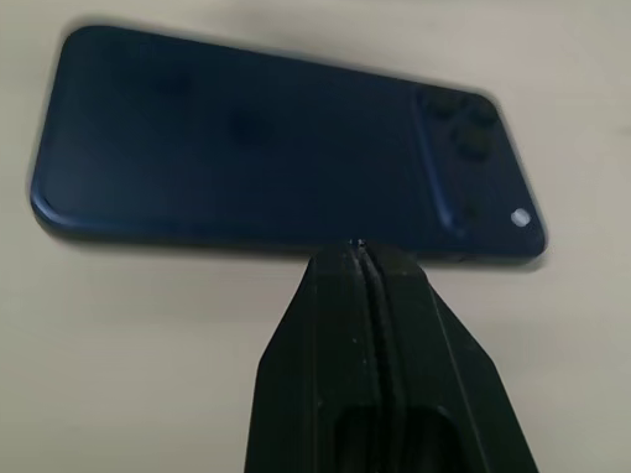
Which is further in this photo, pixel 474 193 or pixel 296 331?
pixel 474 193

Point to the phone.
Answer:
(270, 150)

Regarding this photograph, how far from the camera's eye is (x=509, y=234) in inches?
6.80

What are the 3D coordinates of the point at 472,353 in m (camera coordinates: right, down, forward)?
(0.021, 0.016, 0.066)

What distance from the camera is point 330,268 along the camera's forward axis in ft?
0.26

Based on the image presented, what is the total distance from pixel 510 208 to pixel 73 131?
14.7 cm

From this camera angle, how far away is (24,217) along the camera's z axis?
124 mm

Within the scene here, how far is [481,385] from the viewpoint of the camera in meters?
0.06

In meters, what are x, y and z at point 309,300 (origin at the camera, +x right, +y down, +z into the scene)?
(-0.001, 0.009, 0.072)

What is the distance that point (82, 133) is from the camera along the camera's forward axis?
135mm

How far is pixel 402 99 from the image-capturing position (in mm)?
188

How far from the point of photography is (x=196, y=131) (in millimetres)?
148

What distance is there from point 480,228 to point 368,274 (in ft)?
0.34

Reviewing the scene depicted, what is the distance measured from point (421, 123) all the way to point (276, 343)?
0.14m

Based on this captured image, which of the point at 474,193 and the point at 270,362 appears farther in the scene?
the point at 474,193

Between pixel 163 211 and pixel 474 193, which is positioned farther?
pixel 474 193

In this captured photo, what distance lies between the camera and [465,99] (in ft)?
0.65
